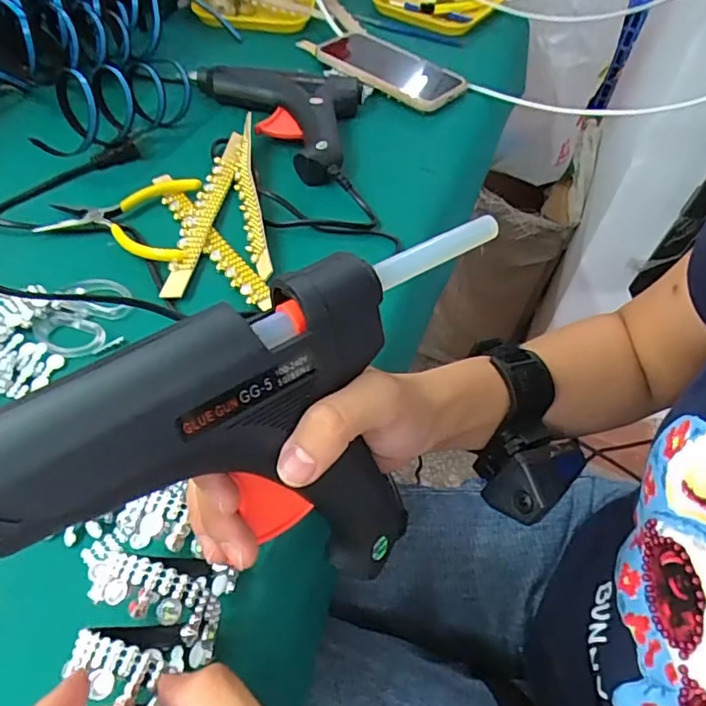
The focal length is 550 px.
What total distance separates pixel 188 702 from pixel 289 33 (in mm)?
600

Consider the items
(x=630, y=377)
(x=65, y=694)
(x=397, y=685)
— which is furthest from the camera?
(x=397, y=685)

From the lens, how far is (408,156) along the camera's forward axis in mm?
555

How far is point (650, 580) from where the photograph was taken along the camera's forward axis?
258 millimetres

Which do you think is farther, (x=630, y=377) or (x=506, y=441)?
(x=630, y=377)

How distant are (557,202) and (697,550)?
2.348ft

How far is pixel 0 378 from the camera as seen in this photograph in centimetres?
33.0

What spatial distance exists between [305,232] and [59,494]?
303 mm

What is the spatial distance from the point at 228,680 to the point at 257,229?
303 millimetres

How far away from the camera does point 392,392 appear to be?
0.689 feet

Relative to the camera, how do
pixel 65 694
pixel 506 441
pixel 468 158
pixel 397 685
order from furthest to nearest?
1. pixel 468 158
2. pixel 397 685
3. pixel 506 441
4. pixel 65 694

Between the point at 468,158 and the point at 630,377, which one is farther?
the point at 468,158

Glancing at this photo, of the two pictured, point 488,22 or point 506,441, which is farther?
point 488,22

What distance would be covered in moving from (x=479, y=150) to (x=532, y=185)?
29.3 centimetres

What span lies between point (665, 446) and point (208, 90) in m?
0.477

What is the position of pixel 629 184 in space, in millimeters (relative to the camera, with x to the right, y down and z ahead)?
(326, -199, 647)

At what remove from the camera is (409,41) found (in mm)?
569

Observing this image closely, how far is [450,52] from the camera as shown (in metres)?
0.594

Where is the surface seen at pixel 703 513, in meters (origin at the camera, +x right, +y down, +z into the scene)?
(0.147, 0.067, 0.230)

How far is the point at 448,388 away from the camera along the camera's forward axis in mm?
266

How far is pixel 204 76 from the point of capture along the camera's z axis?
1.668 feet

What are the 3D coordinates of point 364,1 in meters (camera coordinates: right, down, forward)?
(0.012, -0.375, 0.584)

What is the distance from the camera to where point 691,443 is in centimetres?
24.1
